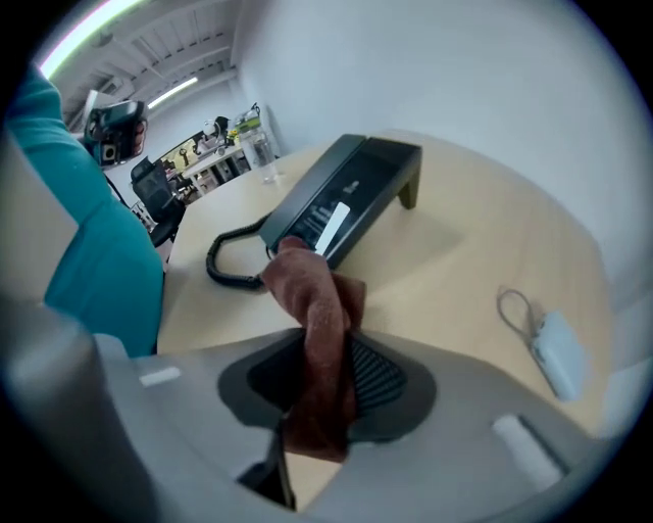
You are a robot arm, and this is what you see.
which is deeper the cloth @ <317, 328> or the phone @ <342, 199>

The phone

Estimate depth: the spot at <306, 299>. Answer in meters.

0.100 m

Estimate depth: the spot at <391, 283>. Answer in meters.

0.152 m

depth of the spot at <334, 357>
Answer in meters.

0.080 m

